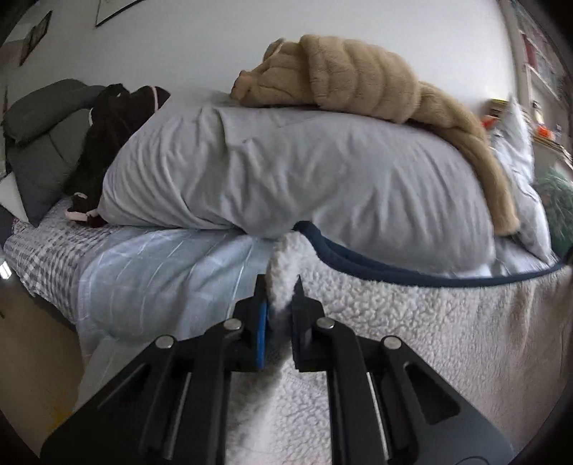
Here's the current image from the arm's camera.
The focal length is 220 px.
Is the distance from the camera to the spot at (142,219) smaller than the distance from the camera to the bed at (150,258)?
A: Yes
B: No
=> B: No
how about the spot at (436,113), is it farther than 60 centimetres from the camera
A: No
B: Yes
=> A: No
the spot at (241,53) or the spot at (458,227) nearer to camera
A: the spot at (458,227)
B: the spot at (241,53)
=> A: the spot at (458,227)
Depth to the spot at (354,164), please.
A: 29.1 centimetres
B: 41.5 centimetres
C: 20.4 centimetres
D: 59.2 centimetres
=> A: 29.1 centimetres
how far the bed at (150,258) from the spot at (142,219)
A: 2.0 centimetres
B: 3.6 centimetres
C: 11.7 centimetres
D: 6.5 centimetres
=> C: 11.7 centimetres
